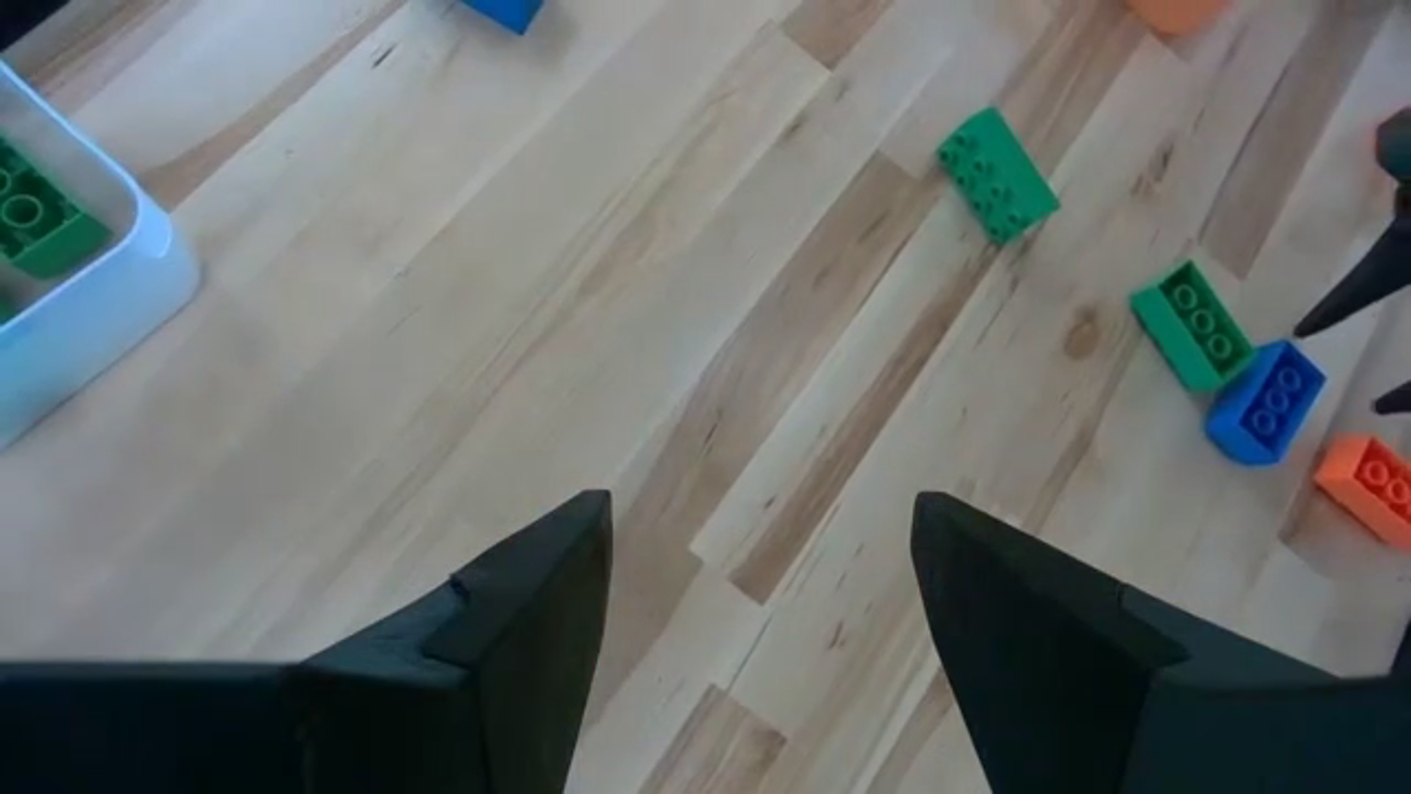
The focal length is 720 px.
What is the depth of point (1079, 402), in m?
0.38
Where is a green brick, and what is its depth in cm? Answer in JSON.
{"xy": [51, 232], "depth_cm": 27.5}
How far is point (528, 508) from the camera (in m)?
0.31
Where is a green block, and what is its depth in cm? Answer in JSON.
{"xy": [982, 153], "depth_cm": 36.4}
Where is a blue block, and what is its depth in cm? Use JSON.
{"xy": [1266, 400], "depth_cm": 37.7}
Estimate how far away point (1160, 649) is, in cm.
6.2
